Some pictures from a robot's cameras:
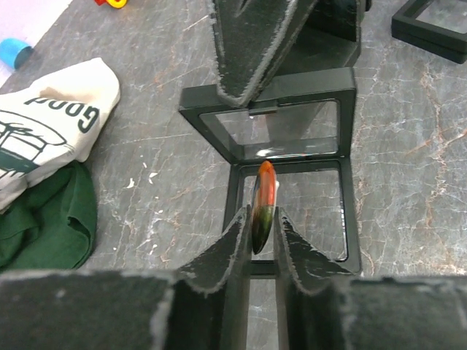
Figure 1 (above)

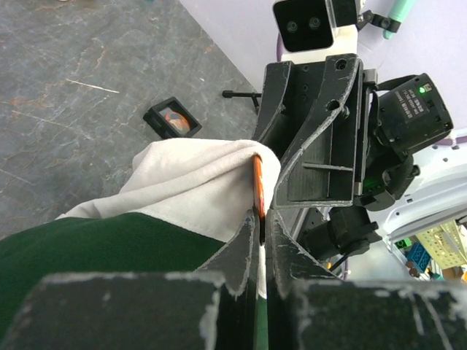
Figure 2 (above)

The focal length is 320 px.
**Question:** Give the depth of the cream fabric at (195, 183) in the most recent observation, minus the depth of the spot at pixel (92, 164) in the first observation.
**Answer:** -0.198m.

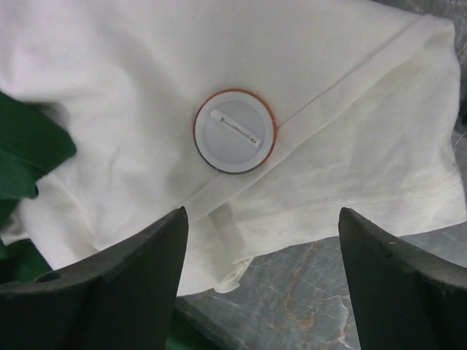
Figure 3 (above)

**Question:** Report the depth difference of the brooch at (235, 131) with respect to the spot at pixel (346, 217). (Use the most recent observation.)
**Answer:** 0.036m.

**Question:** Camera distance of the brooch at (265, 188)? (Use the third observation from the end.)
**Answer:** 0.142m.

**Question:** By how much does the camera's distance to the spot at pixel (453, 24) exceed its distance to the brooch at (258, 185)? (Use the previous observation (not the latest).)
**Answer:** 0.421m.

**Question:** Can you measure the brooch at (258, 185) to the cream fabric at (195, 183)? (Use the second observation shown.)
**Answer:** 0.035m.

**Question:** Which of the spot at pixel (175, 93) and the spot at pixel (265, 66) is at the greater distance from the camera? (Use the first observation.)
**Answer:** The spot at pixel (175, 93).

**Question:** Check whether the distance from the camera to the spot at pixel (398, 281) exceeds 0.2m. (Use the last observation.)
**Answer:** No.

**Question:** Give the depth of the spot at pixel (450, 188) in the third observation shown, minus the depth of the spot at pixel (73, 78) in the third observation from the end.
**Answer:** -0.249m.

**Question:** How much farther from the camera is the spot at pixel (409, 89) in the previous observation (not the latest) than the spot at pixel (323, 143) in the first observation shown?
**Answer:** 0.098m.

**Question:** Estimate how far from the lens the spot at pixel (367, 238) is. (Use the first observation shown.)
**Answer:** 0.209m.

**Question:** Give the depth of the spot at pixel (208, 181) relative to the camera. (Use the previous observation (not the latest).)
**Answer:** 0.159m.

